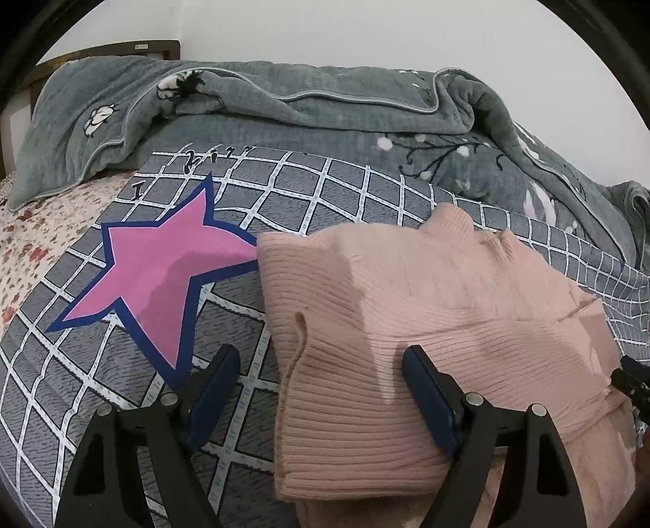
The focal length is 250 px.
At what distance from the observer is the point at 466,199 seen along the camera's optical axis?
28.4cm

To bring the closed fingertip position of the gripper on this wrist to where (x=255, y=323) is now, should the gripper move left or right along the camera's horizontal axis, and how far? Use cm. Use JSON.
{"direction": "left", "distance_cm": 3.5}

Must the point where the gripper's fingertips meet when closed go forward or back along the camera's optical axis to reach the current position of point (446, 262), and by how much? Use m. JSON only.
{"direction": "forward", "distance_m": 0.052}

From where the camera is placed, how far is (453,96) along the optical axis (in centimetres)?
24.1

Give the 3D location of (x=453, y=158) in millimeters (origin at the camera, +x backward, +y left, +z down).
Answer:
(-266, -175, -163)

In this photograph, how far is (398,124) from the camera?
26.6 cm

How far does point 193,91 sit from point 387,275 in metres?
0.33

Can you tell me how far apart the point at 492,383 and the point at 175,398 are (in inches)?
5.67

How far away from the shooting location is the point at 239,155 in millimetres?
223

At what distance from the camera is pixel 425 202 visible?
0.834ft

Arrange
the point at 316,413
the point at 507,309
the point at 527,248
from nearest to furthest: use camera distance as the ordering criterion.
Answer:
the point at 316,413, the point at 507,309, the point at 527,248

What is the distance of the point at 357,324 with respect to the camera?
0.392 ft

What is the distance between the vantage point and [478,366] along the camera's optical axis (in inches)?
4.32

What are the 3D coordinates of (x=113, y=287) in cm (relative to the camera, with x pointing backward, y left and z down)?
(-12.4, 13.7, 0.3)

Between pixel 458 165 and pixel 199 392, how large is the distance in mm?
353

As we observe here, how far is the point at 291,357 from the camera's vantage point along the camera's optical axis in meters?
0.10

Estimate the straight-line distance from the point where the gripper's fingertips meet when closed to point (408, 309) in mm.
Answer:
54

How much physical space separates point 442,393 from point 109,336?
0.16m

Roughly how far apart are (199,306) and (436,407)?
0.13 metres

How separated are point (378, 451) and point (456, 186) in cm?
32.4

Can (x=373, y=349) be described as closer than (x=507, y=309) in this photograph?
Yes

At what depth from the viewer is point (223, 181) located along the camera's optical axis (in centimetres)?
20.4

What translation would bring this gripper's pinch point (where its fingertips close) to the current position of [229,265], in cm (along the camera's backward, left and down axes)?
(-2.3, 5.9, -4.6)

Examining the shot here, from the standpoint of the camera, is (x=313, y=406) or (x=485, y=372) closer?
(x=313, y=406)

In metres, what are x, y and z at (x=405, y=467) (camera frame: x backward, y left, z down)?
(-0.070, -0.031, 0.069)

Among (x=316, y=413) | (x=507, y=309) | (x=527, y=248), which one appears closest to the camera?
(x=316, y=413)

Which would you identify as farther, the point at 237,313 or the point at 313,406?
the point at 237,313
